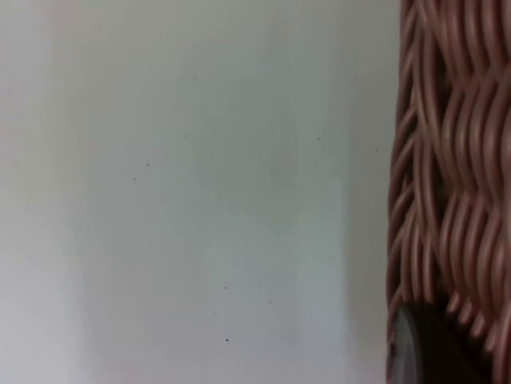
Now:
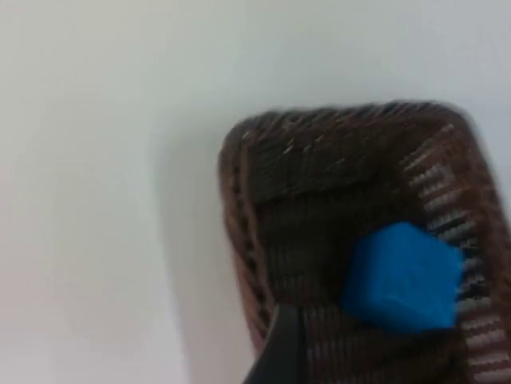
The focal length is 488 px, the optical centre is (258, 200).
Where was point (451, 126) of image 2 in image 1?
out of view
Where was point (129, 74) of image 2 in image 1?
out of view
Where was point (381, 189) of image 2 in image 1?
out of view
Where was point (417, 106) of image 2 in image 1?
out of view
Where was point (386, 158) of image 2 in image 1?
out of view
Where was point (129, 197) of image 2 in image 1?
out of view
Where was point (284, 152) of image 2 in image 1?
out of view
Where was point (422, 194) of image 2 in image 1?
out of view
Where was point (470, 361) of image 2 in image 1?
out of view
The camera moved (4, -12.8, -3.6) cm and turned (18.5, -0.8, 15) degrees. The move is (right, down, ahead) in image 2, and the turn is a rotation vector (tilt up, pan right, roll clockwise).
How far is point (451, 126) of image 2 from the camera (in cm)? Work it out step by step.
Match in image 1: out of view, so can't triangulate
Depth by eye: about 33.3 cm
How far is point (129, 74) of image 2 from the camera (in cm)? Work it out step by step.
Match in image 1: out of view, so can't triangulate
Depth by eye: about 33.5 cm
